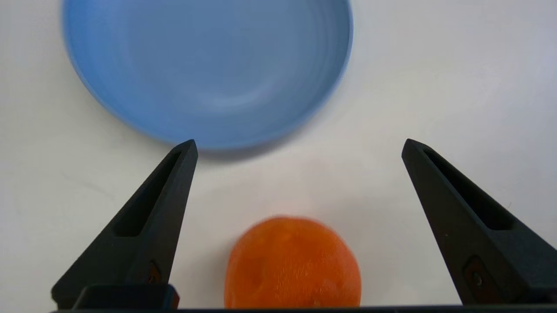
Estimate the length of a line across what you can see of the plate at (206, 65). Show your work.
Actual span ≈ 17.3 cm
Opposite edges: (78, 74), (342, 74)
Span in pixels = 342 - 78 = 264 px
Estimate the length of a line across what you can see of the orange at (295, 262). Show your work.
Actual span ≈ 6.9 cm
Opposite edges: (228, 262), (357, 262)
Span in pixels = 357 - 228 = 129 px
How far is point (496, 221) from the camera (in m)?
0.080
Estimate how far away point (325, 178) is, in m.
0.214
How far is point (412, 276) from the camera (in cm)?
21.0
